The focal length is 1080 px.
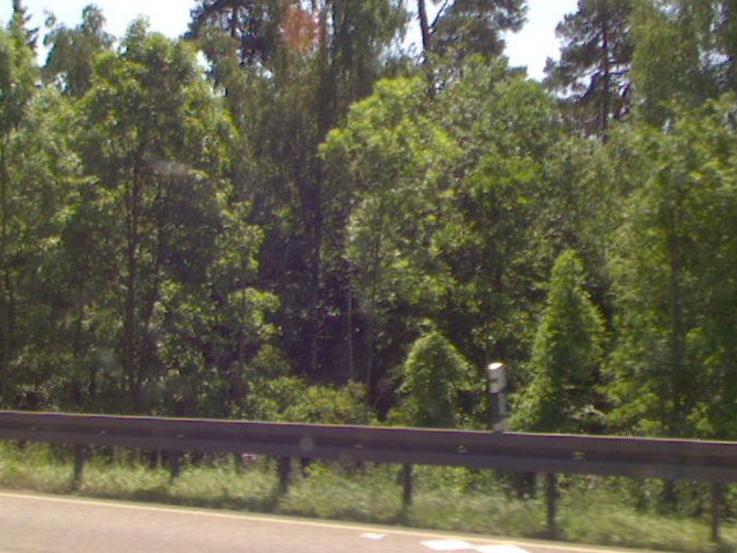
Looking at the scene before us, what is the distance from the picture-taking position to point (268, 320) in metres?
31.0

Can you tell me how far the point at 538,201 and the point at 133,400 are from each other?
1192cm

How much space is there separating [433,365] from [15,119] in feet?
35.1

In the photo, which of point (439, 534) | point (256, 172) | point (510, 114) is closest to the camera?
point (439, 534)

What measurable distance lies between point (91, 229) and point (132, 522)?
15.6m

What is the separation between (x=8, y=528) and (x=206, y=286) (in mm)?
17850

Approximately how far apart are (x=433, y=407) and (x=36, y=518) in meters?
14.8

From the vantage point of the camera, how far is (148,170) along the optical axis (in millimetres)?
28528

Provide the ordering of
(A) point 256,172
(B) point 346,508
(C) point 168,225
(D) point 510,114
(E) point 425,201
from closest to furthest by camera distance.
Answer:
(B) point 346,508, (E) point 425,201, (C) point 168,225, (D) point 510,114, (A) point 256,172

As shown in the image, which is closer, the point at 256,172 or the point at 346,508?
the point at 346,508

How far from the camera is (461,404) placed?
24133 mm

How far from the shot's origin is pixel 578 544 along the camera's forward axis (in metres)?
8.56

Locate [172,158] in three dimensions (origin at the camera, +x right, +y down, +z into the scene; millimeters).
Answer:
(-4386, -2504, 23801)

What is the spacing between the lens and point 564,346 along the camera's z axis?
20387mm

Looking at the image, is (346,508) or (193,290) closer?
(346,508)

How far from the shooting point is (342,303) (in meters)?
35.5

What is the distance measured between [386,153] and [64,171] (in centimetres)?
878

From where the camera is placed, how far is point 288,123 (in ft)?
103

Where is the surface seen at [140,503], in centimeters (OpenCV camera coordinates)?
(-222, 211, 1022)

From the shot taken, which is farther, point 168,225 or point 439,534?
point 168,225

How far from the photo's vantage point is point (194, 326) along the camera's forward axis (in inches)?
1122

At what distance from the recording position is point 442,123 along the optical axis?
28988 mm

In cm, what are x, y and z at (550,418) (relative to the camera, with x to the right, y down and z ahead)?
(331, 253, 2031)
